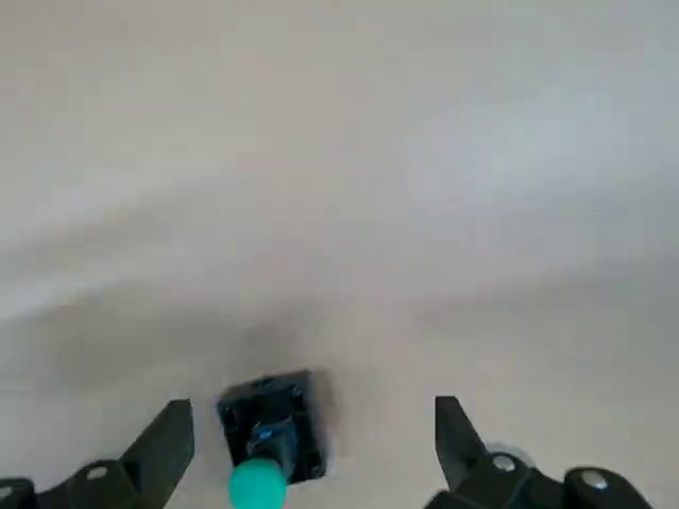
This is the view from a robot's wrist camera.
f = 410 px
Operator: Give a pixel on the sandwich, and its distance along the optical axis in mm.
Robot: not in this picture
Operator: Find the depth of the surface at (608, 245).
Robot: approx. 326 mm
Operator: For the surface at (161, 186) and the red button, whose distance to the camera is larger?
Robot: not visible
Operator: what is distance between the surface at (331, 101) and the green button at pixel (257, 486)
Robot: approx. 293 mm
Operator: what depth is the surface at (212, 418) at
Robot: approx. 352 mm
